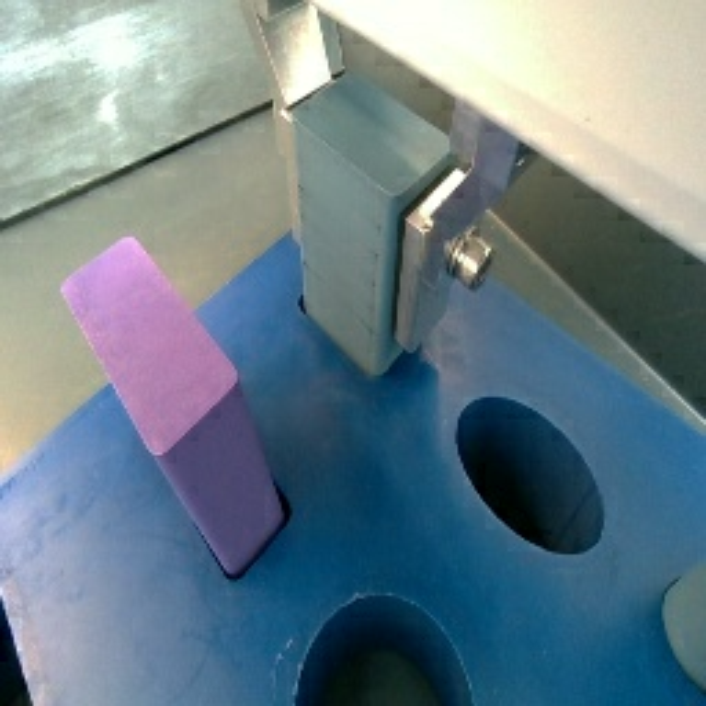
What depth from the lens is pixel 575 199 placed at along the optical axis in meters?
0.226

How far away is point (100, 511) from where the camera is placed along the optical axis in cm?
12.9

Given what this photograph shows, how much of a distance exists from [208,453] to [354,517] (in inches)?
1.93

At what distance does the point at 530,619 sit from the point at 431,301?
6.8 cm

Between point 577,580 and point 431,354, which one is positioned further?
point 431,354

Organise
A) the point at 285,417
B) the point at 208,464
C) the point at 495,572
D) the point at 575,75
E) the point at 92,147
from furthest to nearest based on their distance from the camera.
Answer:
the point at 92,147 > the point at 285,417 > the point at 495,572 > the point at 208,464 > the point at 575,75

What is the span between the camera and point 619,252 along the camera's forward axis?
211 millimetres

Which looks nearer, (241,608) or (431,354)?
(241,608)

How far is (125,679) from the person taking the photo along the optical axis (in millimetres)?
105

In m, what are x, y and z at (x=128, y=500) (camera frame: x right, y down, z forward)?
(-0.066, 0.034, 0.130)

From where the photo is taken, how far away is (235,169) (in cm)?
31.2

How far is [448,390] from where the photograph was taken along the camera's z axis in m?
0.145

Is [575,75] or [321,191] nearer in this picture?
[575,75]

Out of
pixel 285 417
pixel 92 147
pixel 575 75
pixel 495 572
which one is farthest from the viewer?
pixel 92 147

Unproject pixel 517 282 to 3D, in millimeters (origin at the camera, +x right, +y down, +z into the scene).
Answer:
(96, -29, 238)

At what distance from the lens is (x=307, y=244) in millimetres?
140

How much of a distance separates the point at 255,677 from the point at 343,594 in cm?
2.6

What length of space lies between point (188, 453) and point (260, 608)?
1.70 inches

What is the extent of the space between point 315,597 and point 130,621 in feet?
0.160

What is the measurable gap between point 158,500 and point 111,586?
0.021 meters

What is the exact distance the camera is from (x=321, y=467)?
0.133 meters

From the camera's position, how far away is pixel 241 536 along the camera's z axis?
0.111m

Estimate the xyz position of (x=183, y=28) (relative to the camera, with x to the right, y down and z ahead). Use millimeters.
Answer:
(-125, -188, 329)
